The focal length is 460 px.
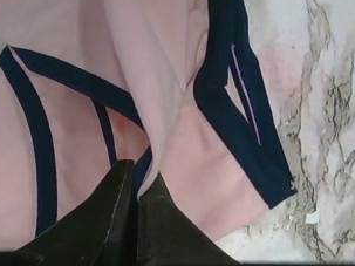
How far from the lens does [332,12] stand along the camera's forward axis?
0.23m

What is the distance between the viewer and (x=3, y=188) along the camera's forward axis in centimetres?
19.6

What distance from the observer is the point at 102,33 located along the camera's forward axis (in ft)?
0.59

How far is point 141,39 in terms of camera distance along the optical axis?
17.5cm

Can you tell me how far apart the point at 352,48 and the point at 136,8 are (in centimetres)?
12.0

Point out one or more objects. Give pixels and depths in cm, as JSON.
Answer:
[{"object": "underwear", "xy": [105, 11], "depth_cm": 17.8}]

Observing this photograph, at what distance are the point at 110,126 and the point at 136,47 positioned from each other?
0.04m

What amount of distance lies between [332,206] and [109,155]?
0.374 feet

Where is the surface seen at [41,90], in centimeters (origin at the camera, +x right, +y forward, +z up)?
(-5.9, 19.6, 1.8)

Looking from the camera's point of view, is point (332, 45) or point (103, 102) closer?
point (103, 102)

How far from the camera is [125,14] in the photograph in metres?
0.17

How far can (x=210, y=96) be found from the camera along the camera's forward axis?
214 millimetres

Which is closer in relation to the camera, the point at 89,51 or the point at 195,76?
the point at 89,51

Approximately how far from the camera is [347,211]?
0.768 feet

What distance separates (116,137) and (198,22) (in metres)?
0.07

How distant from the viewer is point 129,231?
0.10 m

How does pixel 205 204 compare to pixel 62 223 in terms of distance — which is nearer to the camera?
pixel 62 223

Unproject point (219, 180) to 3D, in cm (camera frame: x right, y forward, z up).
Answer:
(1.9, 21.6, -2.2)
